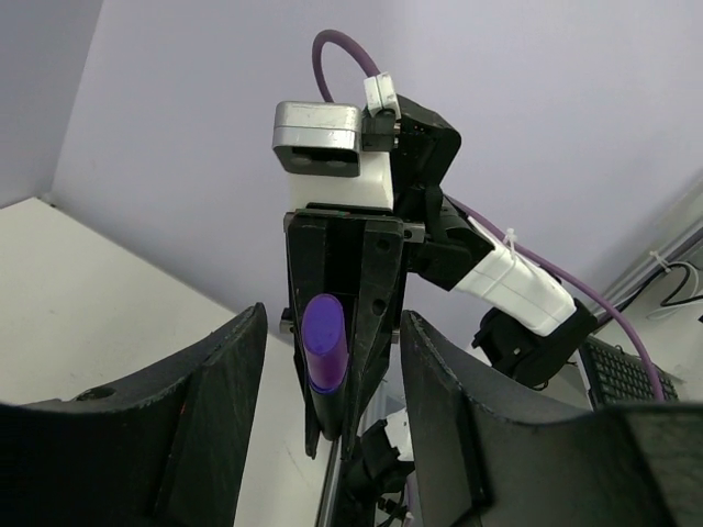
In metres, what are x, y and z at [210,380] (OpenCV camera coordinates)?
(-0.030, 0.024, 0.091)

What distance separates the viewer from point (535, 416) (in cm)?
6.3

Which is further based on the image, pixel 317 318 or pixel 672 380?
pixel 672 380

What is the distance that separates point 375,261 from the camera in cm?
23.1

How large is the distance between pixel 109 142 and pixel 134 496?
0.88 meters

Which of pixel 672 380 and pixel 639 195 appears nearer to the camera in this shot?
pixel 639 195

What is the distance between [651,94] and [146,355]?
2.957 ft

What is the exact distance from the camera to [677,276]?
73.8cm

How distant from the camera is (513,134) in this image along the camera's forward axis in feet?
2.35

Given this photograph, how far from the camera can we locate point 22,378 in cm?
55.2

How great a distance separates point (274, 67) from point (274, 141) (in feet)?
1.89

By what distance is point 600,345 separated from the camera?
0.77 metres

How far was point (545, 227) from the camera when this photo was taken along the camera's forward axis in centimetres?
78.2

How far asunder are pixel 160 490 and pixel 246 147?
0.76m

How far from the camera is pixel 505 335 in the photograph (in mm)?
527

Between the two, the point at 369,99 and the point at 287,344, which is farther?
the point at 287,344

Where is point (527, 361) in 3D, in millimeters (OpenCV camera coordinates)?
(206, 111, 496)

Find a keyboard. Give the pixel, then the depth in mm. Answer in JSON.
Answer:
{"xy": [615, 373], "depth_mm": 756}
